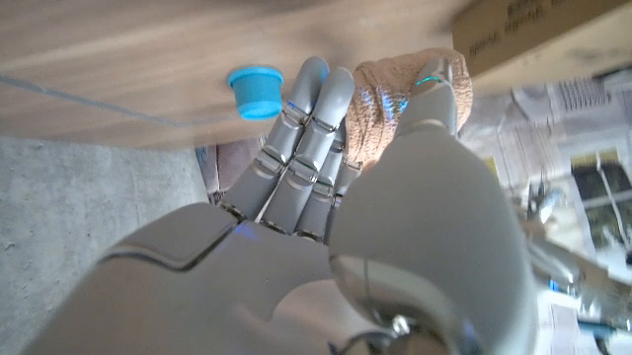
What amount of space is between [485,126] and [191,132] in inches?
31.52

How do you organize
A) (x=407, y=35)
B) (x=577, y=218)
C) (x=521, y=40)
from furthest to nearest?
(x=577, y=218)
(x=407, y=35)
(x=521, y=40)

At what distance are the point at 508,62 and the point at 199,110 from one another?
1.407ft

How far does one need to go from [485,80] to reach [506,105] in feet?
1.866

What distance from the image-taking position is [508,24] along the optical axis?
0.195 metres

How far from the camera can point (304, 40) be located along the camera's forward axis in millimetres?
233

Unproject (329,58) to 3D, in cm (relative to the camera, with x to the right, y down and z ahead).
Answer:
(1.2, -14.9, 27.9)

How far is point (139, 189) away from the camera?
1.962 ft

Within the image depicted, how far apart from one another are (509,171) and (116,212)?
3.398ft

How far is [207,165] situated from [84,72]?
0.532 m

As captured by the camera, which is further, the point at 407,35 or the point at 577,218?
the point at 577,218

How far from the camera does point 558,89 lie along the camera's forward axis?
638mm

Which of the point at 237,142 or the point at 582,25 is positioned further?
the point at 237,142

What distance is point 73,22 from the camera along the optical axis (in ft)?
0.534

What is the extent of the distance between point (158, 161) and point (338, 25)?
69.1 centimetres

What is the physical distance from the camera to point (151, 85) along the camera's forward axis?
274mm

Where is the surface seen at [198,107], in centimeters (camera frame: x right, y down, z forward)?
(-20.6, -12.2, 37.5)

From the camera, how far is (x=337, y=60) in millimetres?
287

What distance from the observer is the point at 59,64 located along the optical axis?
8.15 inches

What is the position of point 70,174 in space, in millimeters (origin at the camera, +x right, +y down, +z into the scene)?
(-508, -21, 448)

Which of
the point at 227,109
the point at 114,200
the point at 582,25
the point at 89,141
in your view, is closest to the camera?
the point at 582,25

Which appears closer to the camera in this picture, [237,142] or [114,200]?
[114,200]

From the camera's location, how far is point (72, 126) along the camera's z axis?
0.369m
